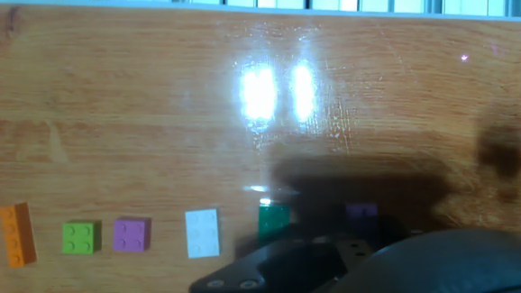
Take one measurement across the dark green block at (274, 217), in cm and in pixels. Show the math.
Actual size ≈ 1.6 cm
Edges: (259, 217), (289, 217)
Size in pixels = 289 - 259 = 30 px
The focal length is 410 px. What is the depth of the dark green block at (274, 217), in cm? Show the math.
Distance = focal length · actual size / size in pixels = 410 · 1.6 / 30 = 21.9 cm
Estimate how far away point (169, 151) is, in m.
0.222
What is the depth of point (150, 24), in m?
0.221
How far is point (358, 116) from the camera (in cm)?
22.3
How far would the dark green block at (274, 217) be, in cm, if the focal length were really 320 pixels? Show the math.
Distance = focal length · actual size / size in pixels = 320 · 1.6 / 30 = 17.1 cm
